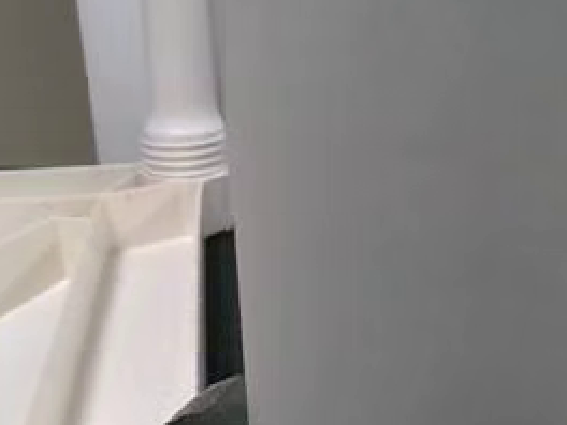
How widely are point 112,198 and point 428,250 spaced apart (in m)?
0.438

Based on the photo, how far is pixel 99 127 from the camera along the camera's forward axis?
56.7 cm

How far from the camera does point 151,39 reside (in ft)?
1.555

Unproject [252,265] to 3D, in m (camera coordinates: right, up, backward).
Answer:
(-0.002, -0.004, -0.060)

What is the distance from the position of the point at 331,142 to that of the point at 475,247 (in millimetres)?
11

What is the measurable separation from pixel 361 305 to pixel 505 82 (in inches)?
0.62

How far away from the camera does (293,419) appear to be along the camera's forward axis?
0.192 feet

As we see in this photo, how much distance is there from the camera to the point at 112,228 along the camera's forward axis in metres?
0.468

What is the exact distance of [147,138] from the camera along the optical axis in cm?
49.6

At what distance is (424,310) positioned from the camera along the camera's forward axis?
0.170 ft

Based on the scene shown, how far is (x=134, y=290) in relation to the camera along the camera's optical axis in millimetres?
409

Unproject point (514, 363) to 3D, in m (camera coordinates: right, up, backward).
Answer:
(0.014, -0.009, -0.051)

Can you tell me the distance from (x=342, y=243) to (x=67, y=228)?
426 millimetres

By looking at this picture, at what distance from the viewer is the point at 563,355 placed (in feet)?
0.166

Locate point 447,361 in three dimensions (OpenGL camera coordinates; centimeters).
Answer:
(1.0, -0.9, -5.2)

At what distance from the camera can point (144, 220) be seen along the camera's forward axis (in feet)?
1.537
